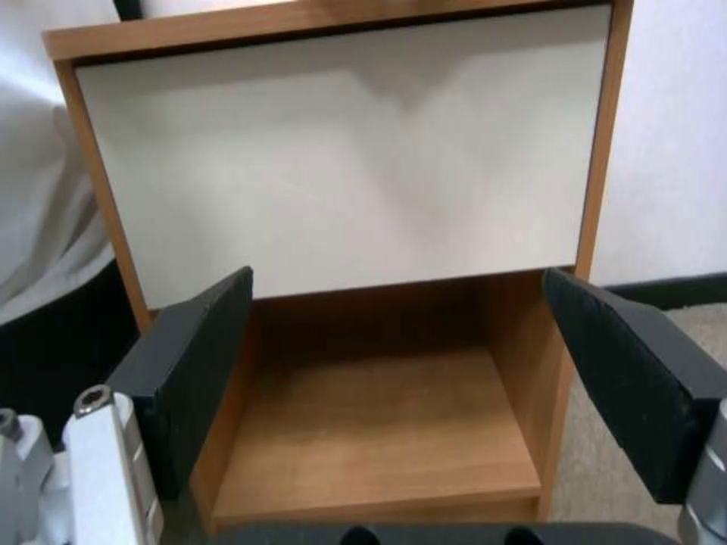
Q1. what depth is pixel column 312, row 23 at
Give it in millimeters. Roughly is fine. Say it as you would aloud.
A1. two hundred twenty-two millimetres

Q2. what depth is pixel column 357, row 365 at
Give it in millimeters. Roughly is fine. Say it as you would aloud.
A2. five hundred seventy millimetres

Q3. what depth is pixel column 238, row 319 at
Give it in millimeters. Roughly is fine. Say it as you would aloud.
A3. one hundred sixteen millimetres

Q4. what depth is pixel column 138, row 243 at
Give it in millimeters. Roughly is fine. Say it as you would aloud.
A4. two hundred ninety-one millimetres

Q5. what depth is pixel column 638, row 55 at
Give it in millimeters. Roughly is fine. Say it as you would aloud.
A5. five hundred forty-eight millimetres

